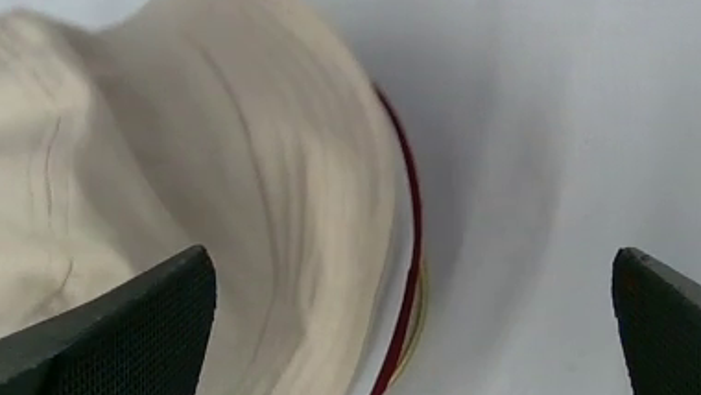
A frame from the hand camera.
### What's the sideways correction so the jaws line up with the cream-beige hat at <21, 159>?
left 11.2 cm

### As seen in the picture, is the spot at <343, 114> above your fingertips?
yes

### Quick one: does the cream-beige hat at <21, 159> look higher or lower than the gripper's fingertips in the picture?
higher

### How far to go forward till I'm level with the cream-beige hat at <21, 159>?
approximately 4.9 cm

